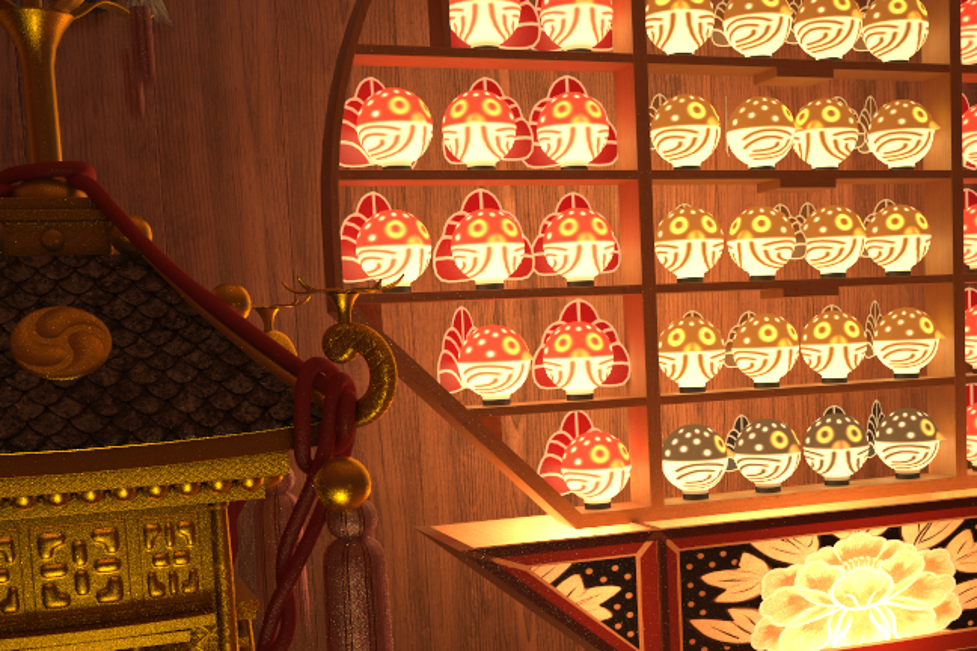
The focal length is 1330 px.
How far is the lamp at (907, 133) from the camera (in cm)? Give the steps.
Edge pixels: (868, 128), (939, 128)
Actual span ≈ 15.2 cm
Apparent span = 939 − 868 = 71 px
Distance from the camera = focal length × actual span ÷ apparent span = 1330 × 15.2 ÷ 71 = 284.7 cm
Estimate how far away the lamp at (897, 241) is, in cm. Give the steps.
Edge pixels: (889, 198), (889, 274)
Actual span ≈ 16.3 cm
Apparent span = 274 − 198 = 76 px
Distance from the camera = focal length × actual span ÷ apparent span = 1330 × 16.3 ÷ 76 = 285.2 cm
